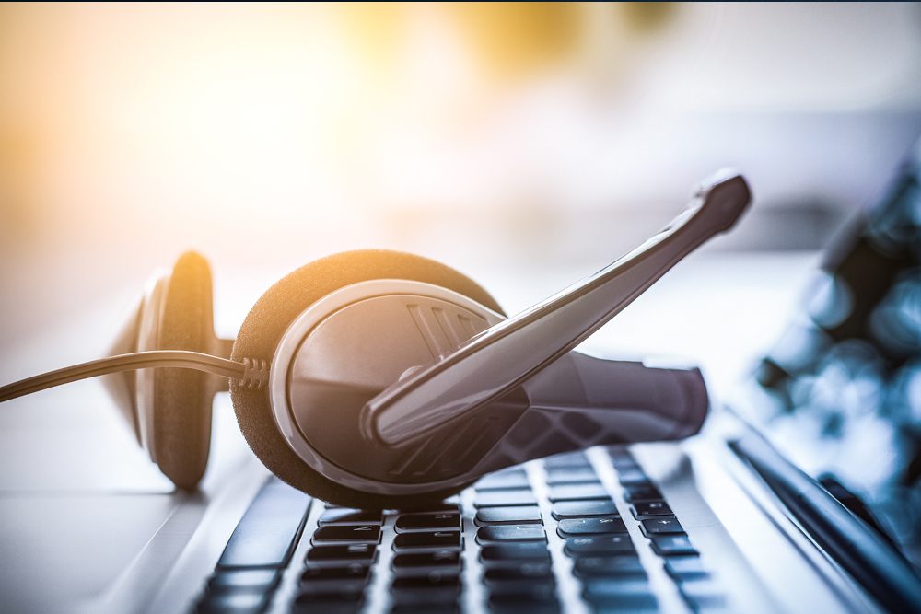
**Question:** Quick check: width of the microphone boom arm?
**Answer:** ~0.5 inches.

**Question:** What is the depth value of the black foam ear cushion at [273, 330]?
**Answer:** ~8.6 inches.

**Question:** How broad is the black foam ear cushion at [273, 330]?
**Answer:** ~2.5 inches.

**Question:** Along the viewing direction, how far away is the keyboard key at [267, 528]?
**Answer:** ~9.0 inches.

